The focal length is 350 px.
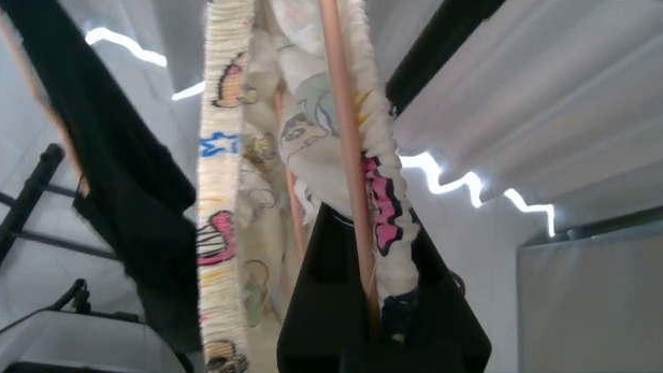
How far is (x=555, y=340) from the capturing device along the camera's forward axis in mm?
1140

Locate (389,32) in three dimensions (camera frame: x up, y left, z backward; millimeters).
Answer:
(351, -133, -788)

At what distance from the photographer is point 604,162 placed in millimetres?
1031

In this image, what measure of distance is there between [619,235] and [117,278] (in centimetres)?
153.5

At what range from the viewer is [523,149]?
1093mm

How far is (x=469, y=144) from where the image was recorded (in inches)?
45.27

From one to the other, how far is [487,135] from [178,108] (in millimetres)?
1019

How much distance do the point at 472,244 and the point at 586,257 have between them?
359 mm

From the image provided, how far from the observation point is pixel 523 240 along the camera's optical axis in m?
1.391

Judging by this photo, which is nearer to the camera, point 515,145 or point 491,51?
point 491,51

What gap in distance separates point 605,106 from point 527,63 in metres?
0.240

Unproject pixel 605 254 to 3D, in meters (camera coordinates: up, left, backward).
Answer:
(-0.217, -0.879, -1.095)

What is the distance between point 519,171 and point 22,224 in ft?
5.101

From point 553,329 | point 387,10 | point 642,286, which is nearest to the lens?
point 387,10

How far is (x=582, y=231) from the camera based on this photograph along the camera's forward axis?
48.04 inches

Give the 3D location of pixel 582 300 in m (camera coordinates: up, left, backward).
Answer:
(-0.370, -0.816, -1.109)

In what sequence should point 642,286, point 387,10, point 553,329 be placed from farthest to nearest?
point 553,329 > point 642,286 > point 387,10

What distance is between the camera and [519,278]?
133.2 cm

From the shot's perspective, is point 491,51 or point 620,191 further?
point 620,191

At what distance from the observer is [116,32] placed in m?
1.103

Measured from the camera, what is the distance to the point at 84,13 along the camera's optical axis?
105.5 centimetres

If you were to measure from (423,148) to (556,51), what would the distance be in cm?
57.1
